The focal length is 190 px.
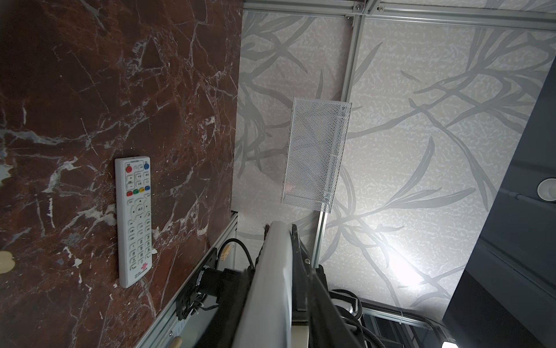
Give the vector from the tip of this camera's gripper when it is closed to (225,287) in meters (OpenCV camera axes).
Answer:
(-0.140, 0.240, 0.436)

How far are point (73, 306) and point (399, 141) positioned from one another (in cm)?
86.2

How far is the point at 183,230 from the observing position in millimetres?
458

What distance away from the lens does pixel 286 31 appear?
66.3 cm

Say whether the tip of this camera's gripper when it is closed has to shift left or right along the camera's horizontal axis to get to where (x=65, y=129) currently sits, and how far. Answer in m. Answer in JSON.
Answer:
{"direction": "left", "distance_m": 0.222}

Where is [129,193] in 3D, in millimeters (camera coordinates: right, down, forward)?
(-207, 26, 273)

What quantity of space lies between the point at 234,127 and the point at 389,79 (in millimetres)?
544

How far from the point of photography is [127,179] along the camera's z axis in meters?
0.27

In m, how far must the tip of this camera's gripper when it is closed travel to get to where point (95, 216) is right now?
0.28

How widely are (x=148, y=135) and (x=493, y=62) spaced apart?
951mm

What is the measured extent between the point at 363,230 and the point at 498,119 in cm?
55.1

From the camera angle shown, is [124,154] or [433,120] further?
[433,120]

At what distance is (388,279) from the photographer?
0.82 m

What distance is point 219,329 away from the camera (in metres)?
0.06

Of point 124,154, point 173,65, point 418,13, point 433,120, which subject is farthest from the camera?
point 433,120

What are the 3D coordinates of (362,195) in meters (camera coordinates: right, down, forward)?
(0.334, 0.081, 0.757)

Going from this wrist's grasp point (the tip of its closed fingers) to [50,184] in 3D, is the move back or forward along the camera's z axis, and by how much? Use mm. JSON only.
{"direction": "forward", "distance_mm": 105}

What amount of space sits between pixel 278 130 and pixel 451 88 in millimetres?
582

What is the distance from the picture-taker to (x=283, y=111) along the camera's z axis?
2.397 feet

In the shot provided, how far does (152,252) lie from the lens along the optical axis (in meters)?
0.37

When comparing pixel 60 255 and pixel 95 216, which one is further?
pixel 95 216

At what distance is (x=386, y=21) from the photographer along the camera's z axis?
612mm

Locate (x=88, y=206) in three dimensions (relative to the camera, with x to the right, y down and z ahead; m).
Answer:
(-0.232, 0.038, 0.239)

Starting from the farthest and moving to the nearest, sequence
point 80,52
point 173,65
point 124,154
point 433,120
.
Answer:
point 433,120 → point 173,65 → point 124,154 → point 80,52

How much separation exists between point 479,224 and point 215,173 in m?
0.95

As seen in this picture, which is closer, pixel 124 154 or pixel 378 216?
pixel 124 154

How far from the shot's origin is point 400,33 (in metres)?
0.61
